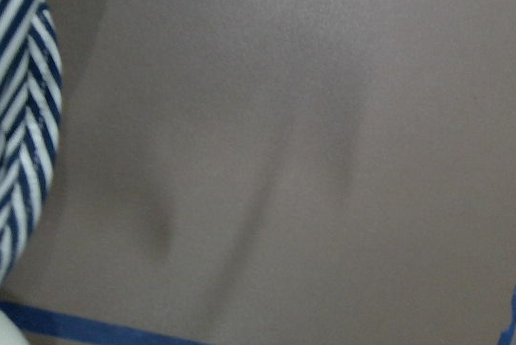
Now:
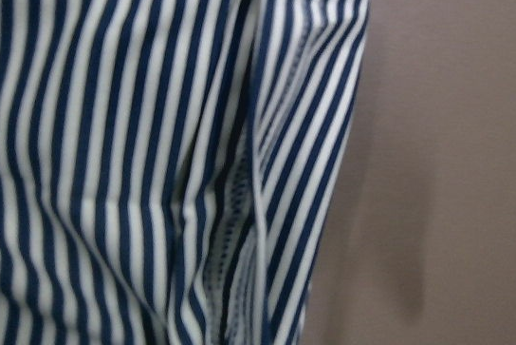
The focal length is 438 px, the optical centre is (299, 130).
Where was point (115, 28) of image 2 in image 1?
out of view
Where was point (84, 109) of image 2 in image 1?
out of view
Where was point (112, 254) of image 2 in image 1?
out of view
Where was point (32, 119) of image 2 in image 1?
out of view
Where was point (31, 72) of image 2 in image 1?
out of view
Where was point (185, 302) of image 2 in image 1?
out of view
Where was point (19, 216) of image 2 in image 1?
out of view
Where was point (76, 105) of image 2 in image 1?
out of view
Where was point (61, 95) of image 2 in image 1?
out of view
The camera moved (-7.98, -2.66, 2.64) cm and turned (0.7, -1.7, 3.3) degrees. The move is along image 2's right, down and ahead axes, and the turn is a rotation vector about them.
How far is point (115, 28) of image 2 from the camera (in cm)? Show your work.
Same point in image 1: out of view, so can't triangulate
Depth ≈ 14.2 cm
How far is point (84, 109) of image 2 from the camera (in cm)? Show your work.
Same point in image 1: out of view, so can't triangulate
Depth ≈ 14.1 cm
